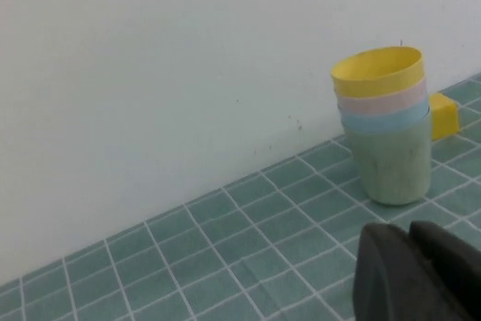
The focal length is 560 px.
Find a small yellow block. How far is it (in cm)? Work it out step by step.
Position in the image: (445, 109)
Endpoints: (442, 94), (446, 136)
Span in pixels = √((446 − 442)² + (136 − 94)²) = 42 px
True span ≈ 4.6 cm
Distance = focal length × true span / span in pixels = 560 × 4.6 / 42 = 61.3 cm
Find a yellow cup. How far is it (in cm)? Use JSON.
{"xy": [371, 82], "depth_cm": 49.6}
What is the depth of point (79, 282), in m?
0.591
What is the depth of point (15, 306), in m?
0.587
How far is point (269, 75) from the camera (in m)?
0.655
